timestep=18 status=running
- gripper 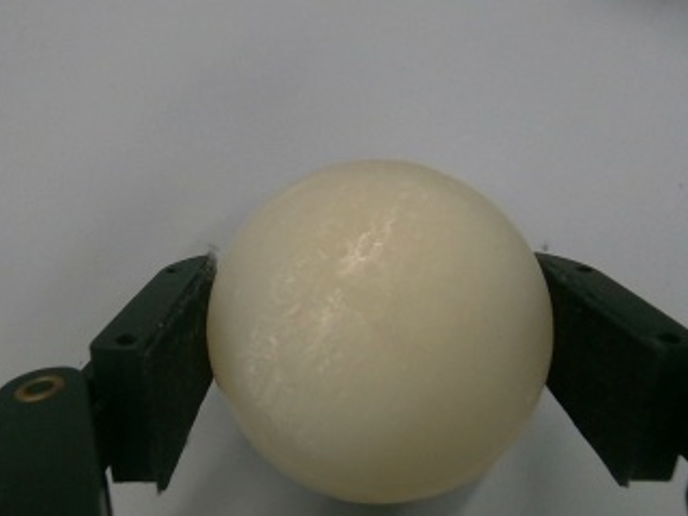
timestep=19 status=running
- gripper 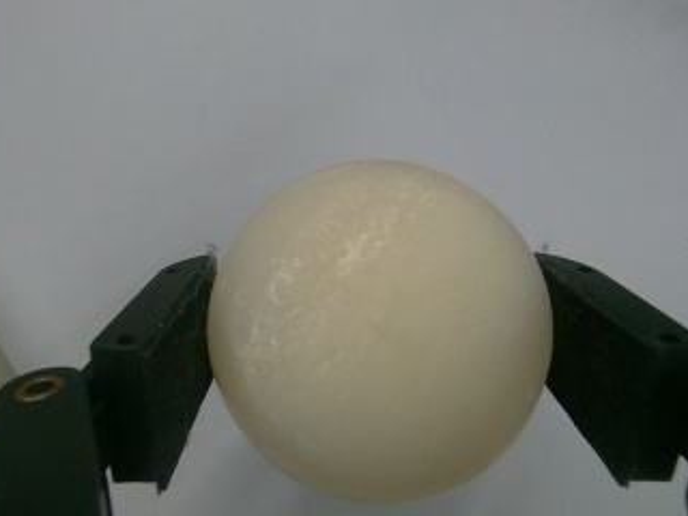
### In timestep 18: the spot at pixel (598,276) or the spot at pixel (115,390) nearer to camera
The spot at pixel (115,390) is nearer.

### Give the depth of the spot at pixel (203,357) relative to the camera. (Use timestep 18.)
It's roughly 8.5 cm from the lens.

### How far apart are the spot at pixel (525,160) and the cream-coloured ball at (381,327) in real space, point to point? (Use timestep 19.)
I'd say 16.5 cm.

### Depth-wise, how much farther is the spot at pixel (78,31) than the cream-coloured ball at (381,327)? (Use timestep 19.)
Something like 17.8 cm.

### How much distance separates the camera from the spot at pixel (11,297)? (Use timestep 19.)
Depth: 18.6 cm.

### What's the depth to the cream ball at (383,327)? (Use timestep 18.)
The depth is 7.4 cm.

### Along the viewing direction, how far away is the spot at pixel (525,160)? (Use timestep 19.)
About 21.1 cm.

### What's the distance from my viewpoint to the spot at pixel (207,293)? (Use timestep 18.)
8.7 cm from the camera.

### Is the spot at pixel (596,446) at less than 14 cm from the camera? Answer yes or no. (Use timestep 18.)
yes

